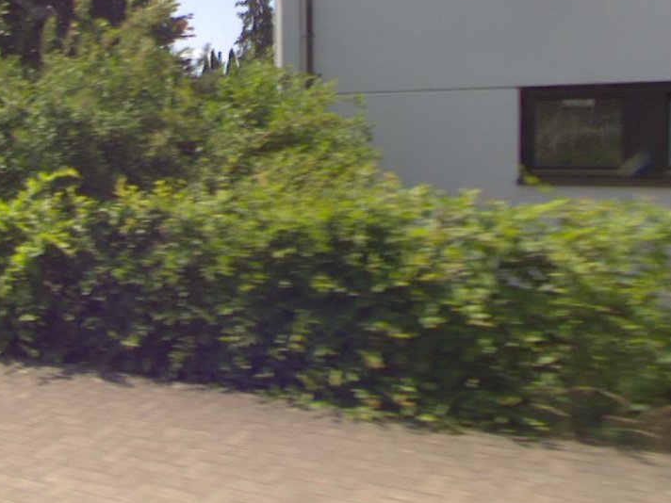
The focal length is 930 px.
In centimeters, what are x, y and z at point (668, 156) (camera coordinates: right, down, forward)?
(328, -96, 1036)

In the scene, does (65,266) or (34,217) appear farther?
(34,217)

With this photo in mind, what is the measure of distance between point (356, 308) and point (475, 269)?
60cm

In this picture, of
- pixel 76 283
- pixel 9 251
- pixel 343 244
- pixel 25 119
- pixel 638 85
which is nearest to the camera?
pixel 343 244

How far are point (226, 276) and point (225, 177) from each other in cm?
199

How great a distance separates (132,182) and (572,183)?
5702mm

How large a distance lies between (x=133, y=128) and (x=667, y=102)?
6188mm

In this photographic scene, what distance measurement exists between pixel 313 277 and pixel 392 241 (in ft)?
1.43

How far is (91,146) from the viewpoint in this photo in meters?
6.27

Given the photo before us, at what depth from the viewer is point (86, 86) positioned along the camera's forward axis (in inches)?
242

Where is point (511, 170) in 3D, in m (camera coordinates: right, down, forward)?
(1.84, -0.87, 10.71)

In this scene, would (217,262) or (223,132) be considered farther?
(223,132)

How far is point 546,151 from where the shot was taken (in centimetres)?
1082

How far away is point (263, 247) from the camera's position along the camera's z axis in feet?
16.7

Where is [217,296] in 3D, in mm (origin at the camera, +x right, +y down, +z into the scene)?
(-665, 248, 5213)

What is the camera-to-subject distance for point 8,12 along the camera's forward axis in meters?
8.20

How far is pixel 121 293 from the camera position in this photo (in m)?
5.34

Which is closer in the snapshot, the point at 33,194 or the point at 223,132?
the point at 33,194

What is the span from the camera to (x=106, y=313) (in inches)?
219

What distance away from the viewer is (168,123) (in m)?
6.70

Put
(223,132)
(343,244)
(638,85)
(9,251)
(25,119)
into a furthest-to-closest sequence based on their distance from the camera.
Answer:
1. (638,85)
2. (223,132)
3. (25,119)
4. (9,251)
5. (343,244)

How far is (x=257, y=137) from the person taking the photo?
25.7 ft

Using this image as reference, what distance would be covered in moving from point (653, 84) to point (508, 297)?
6.22m
